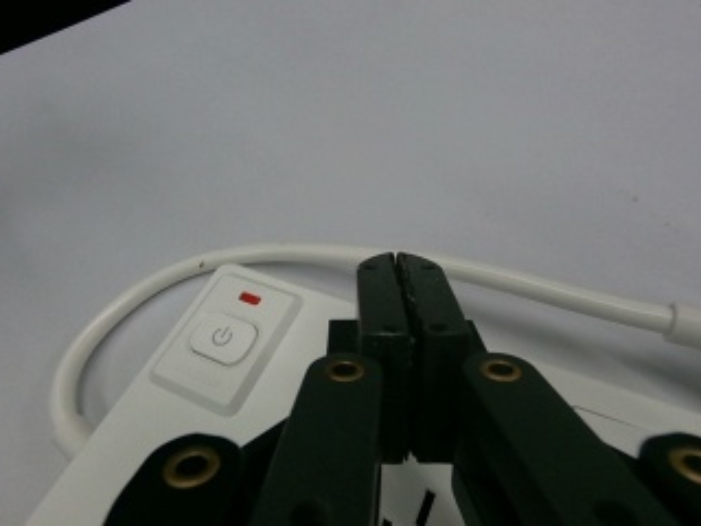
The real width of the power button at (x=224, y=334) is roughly 1.2 cm.
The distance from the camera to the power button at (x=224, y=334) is 12.9 cm.
